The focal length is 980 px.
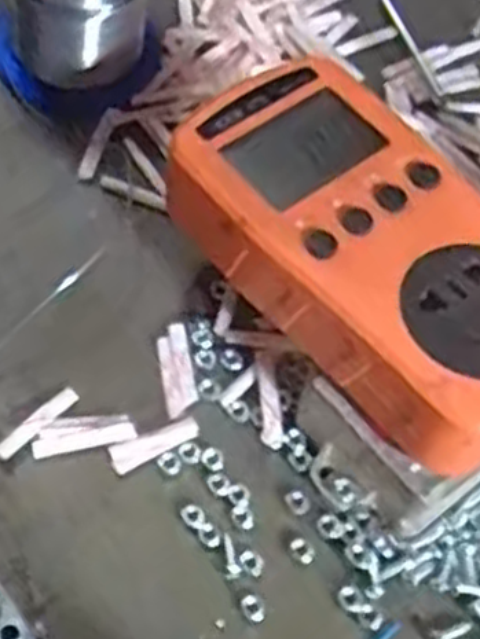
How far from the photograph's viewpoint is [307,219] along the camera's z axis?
26.7cm

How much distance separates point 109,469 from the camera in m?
0.292

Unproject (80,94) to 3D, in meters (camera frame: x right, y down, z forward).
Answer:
(-0.058, -0.082, 0.350)

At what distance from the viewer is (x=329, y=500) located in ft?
0.963

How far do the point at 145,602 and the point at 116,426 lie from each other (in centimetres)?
5.3

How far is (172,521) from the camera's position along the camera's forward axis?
0.939 feet

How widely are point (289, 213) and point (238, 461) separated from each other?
0.260 feet

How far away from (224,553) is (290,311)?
74 mm

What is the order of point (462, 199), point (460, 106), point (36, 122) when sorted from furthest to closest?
1. point (460, 106)
2. point (36, 122)
3. point (462, 199)

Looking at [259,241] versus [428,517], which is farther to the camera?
[428,517]

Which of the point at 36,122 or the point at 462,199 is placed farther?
the point at 36,122

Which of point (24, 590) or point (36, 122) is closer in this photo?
point (24, 590)

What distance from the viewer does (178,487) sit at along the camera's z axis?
11.49 inches

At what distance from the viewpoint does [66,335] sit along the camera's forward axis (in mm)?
310

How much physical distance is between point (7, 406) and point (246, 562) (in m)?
0.087

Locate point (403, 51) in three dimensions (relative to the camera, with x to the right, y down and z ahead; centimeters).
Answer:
(6.3, -10.4, 38.9)

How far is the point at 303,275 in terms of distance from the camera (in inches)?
10.22

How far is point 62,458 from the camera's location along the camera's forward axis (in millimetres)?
290

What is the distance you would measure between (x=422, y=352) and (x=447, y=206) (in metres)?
0.048

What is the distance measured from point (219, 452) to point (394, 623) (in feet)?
0.228

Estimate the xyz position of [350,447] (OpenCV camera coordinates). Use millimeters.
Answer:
(31, 37, 284)

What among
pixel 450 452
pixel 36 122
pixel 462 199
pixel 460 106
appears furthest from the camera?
pixel 460 106

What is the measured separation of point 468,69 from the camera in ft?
1.281
